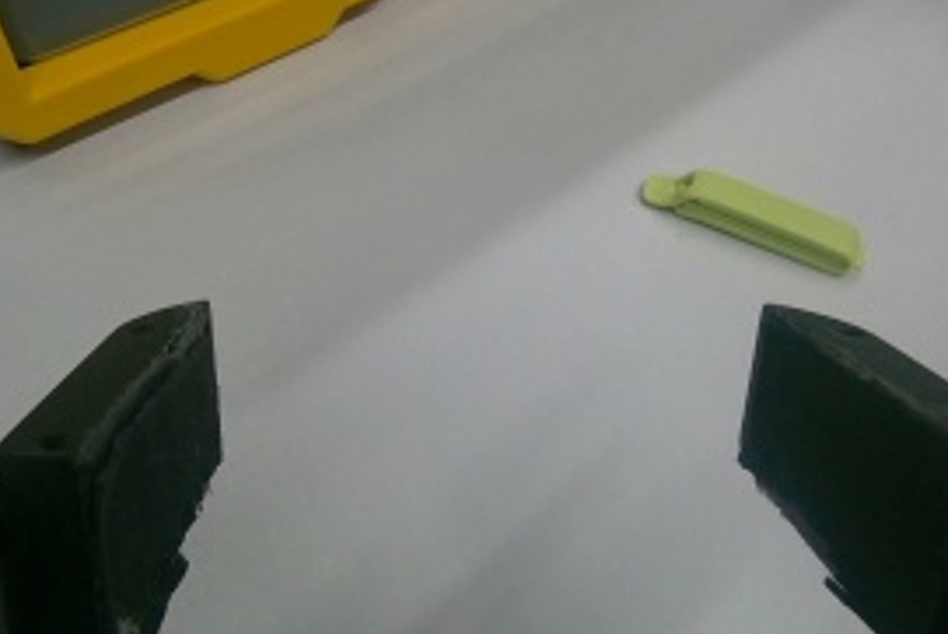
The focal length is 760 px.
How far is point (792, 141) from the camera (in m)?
0.270
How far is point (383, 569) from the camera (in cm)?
17.5
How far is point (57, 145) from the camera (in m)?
0.254
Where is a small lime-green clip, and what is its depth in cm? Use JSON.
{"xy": [708, 197], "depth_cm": 23.3}
